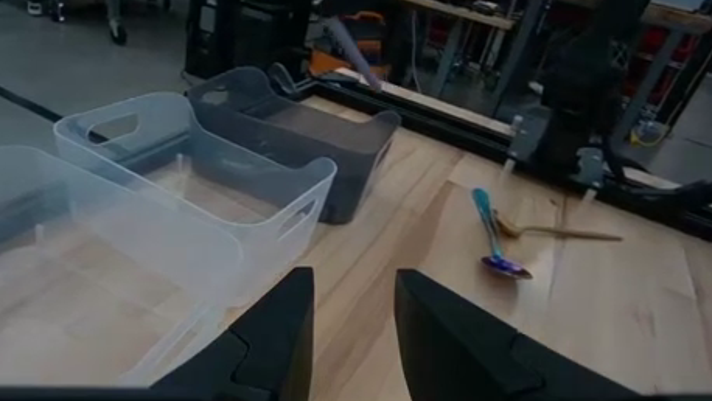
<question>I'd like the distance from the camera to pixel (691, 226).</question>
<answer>26.1 inches.</answer>
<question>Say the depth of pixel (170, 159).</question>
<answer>19.4 inches.</answer>
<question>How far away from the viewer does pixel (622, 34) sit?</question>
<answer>24.4 inches.</answer>
